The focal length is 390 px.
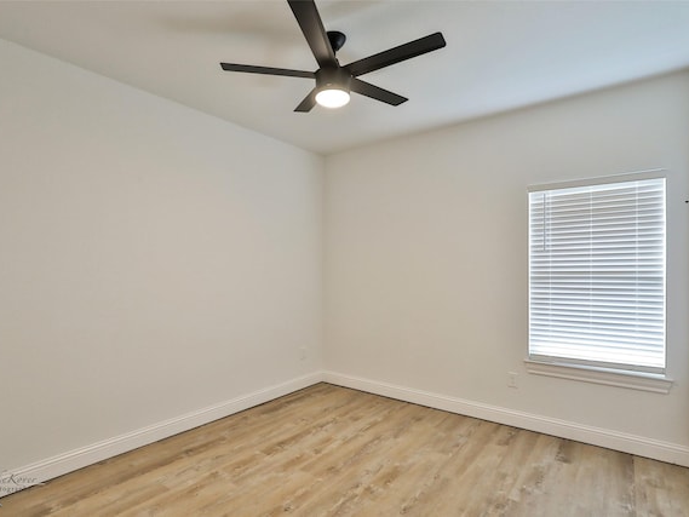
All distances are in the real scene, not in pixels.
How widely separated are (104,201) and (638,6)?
348 centimetres

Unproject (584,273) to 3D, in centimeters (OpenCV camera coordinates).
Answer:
(190, 12, 313)

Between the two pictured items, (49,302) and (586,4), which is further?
(49,302)

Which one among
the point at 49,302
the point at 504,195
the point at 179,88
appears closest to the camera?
the point at 49,302

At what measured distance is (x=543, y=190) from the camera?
329 cm

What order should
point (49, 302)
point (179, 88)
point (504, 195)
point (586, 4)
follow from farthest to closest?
point (504, 195)
point (179, 88)
point (49, 302)
point (586, 4)

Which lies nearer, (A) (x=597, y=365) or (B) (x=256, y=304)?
(A) (x=597, y=365)

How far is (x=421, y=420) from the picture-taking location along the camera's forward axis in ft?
11.5

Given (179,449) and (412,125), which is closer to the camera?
(179,449)

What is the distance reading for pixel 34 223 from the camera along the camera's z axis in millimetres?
2404

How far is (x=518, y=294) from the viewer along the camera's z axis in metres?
3.42

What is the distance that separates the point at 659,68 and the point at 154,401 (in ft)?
14.5

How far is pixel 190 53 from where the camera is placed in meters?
2.47

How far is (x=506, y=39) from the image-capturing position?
2357mm

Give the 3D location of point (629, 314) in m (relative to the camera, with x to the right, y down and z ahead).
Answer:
(2.11, 0.42, 2.95)

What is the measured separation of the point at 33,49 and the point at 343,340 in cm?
374

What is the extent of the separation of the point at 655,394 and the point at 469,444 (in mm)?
1361

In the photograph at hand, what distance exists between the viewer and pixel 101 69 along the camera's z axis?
264 cm

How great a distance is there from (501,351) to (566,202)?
1.38 metres

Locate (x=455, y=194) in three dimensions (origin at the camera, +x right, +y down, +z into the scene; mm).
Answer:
(1069, -618, 3761)

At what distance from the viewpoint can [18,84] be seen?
2.35 m

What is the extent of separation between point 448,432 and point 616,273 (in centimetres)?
182

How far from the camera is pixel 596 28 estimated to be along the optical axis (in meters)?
2.27
